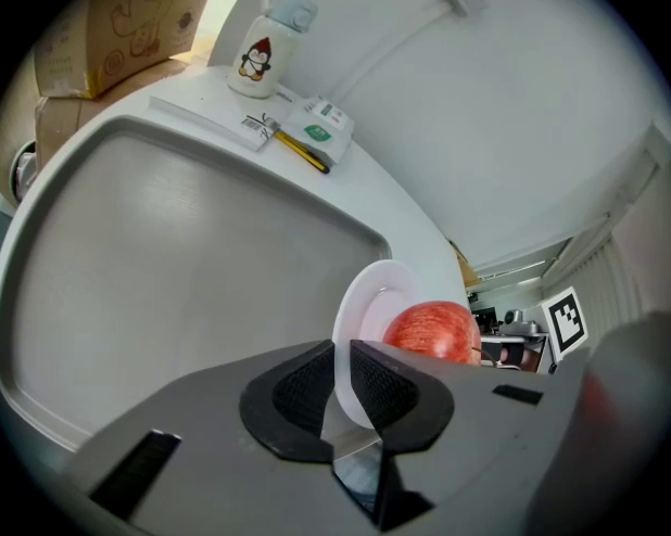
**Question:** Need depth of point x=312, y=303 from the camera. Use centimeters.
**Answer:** 15.8

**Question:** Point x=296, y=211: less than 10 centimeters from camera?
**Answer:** no

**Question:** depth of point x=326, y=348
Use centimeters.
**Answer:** 9.4

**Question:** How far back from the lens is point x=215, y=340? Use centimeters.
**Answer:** 9.9

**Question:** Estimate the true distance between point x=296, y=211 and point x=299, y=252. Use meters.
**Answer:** 0.048

